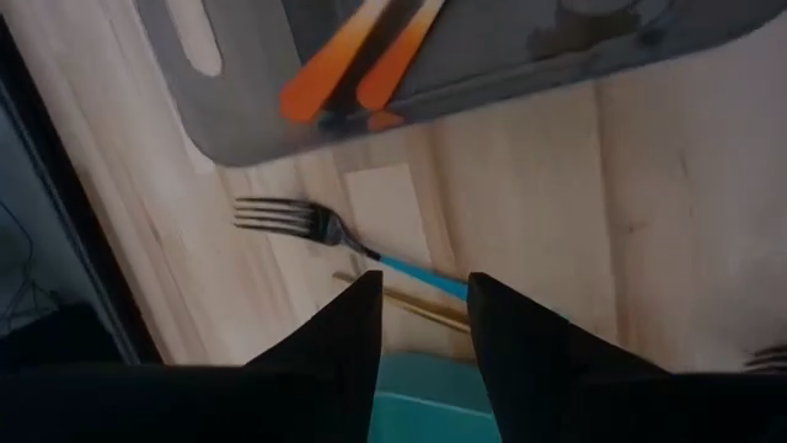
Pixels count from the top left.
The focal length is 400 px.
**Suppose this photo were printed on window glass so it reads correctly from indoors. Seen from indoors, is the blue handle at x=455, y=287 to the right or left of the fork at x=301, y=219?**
right

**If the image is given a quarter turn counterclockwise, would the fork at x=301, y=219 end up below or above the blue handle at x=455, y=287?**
below

